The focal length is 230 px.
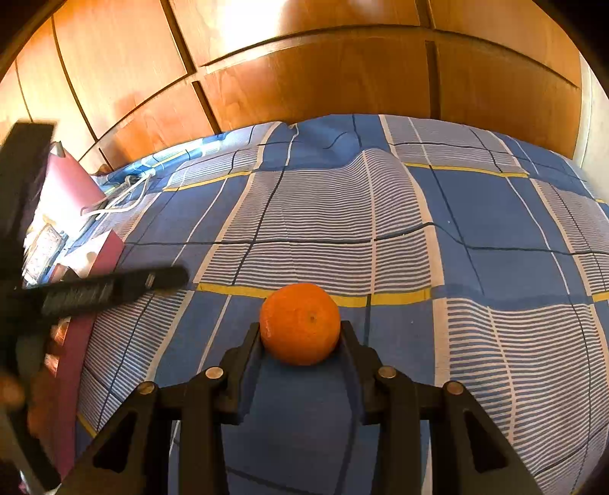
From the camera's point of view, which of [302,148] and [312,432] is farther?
[302,148]

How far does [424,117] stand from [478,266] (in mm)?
302

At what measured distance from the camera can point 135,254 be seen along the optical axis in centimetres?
22.3

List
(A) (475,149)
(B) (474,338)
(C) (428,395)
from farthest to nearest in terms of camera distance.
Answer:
(A) (475,149) > (B) (474,338) > (C) (428,395)

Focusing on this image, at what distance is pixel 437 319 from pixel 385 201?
0.327ft

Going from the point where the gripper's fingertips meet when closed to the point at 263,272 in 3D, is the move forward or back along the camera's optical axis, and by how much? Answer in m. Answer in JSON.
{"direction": "forward", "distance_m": 0.034}

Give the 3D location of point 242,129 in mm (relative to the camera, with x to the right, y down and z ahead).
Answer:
(-97, -232, 341)

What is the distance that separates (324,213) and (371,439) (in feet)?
0.53

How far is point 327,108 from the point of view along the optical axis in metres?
0.31

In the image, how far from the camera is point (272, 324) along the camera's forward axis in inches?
4.12

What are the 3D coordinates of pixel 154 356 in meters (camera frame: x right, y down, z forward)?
(-0.103, 0.064, 0.134)

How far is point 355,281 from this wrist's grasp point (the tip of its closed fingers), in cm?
4.4

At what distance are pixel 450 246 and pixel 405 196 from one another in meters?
0.05

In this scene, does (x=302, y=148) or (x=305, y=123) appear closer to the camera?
(x=302, y=148)

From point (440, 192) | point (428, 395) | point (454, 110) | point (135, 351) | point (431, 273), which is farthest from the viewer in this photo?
point (454, 110)

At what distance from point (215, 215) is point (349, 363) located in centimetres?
19.9

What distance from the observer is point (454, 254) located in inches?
4.70

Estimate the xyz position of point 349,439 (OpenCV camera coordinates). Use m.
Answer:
(0.023, 0.079, 0.084)

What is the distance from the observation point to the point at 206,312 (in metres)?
0.15

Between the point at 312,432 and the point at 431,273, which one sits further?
the point at 431,273

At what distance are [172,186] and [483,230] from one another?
0.39 metres

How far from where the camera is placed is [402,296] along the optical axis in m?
0.12

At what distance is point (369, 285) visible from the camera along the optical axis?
5.35 inches

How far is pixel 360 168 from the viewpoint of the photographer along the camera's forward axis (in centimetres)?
20.2

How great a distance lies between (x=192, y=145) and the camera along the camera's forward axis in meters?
0.39

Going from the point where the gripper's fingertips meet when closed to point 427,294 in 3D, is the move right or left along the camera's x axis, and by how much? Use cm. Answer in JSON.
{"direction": "right", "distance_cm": 6.8}

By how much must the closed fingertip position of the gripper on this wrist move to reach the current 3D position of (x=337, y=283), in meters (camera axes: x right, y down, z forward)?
(0.022, -0.026, 0.014)
